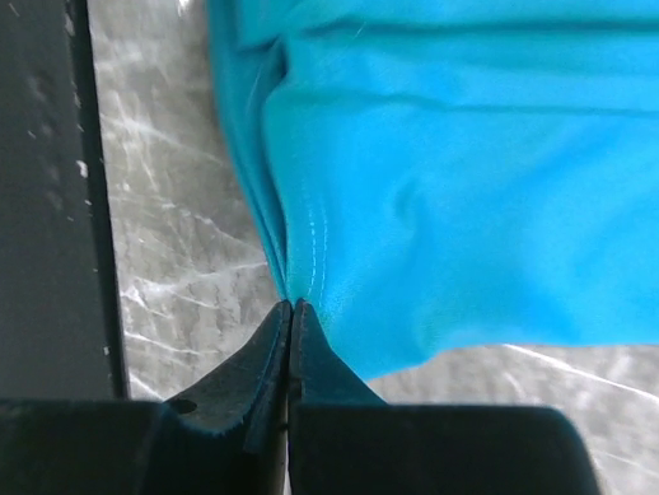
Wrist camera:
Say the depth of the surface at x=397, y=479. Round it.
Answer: 3 cm
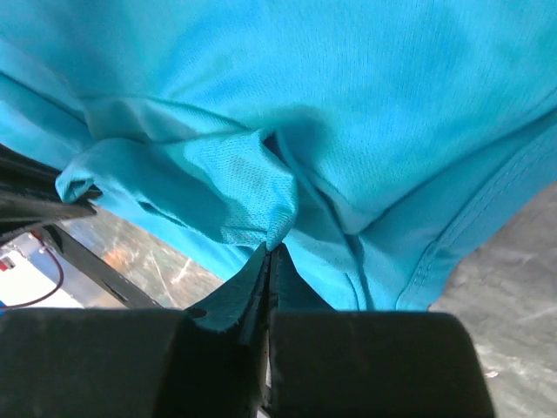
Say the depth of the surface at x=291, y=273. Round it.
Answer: 11 cm
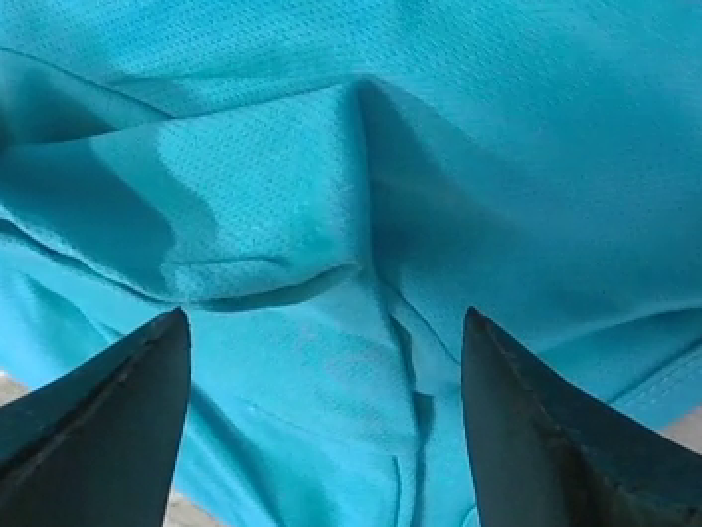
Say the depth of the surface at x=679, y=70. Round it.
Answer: 13 cm
